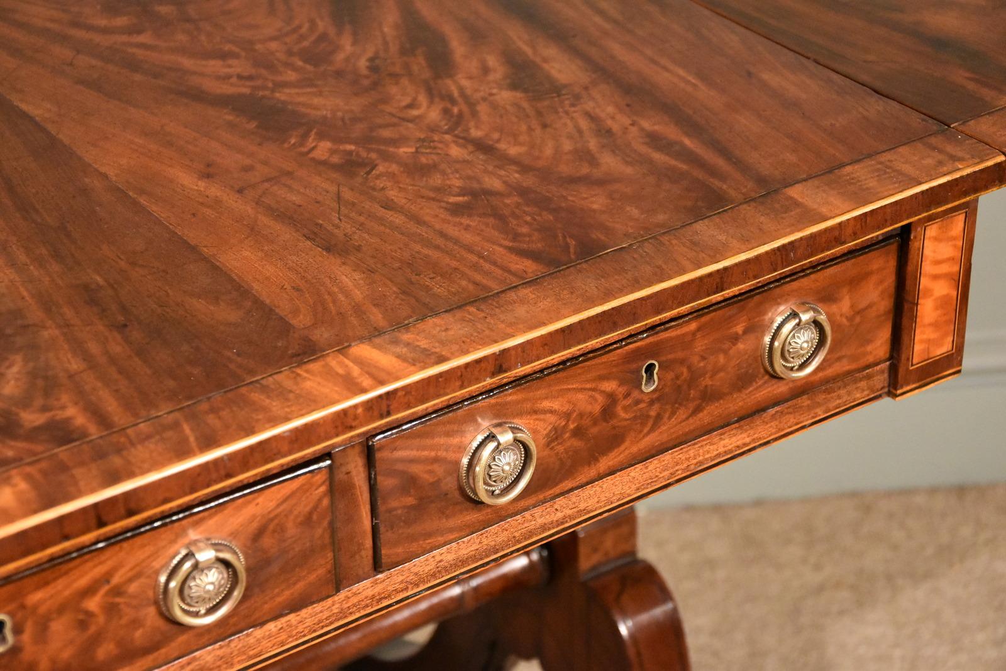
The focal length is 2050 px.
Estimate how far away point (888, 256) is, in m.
1.186
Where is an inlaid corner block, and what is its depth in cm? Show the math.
Position in the image: (934, 298)
Opposite edges: (915, 391), (952, 208)
Size in pixels = √((952 - 915)² + (391 - 208)²) = 187 px
Real size ≈ 11.1 cm
Depth = focal length · real size / size in pixels = 2050 · 11.1 / 187 = 121.7 cm
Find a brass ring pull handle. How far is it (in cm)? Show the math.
Position in the image: (201, 583)
Opposite edges: (167, 616), (236, 548)
Size in pixels = √((236 - 167)² + (616 - 548)²) = 97 px
Real size ≈ 4.9 cm
Depth = focal length · real size / size in pixels = 2050 · 4.9 / 97 = 103.6 cm
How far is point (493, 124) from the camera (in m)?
1.204
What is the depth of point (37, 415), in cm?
99.2
